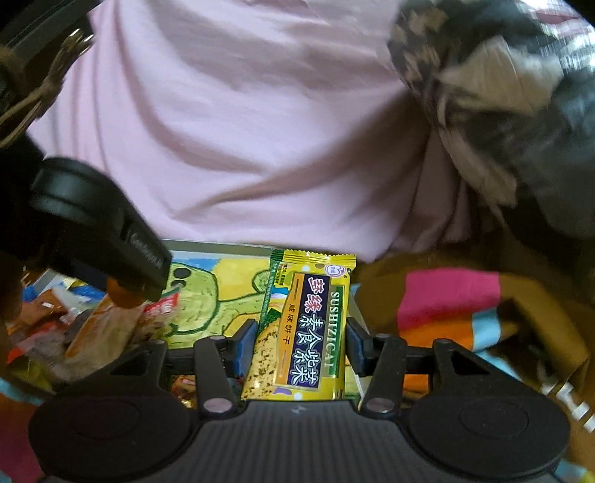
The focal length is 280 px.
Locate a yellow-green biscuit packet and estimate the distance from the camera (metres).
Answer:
(307, 327), 0.131 metres

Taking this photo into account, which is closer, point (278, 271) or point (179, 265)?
point (278, 271)

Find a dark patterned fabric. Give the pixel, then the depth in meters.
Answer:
[503,92], 0.169 meters

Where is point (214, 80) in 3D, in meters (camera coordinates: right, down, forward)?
(-0.126, -0.250, 0.362)

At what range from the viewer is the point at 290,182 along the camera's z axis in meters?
0.374

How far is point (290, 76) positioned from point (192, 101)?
0.497ft

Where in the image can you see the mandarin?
(120, 294)

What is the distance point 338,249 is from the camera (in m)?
0.361

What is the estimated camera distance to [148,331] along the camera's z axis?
0.205 meters

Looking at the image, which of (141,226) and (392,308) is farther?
(392,308)

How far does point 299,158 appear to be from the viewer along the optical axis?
1.189 ft

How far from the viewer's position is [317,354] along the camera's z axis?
121mm

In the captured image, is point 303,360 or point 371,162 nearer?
point 303,360

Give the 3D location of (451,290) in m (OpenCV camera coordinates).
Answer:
(0.126, 0.039, 0.199)

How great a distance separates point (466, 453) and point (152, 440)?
60 mm

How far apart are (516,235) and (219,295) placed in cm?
36.7

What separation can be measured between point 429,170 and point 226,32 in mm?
393

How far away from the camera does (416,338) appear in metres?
0.202

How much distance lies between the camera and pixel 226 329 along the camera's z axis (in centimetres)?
25.2

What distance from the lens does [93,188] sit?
75 millimetres
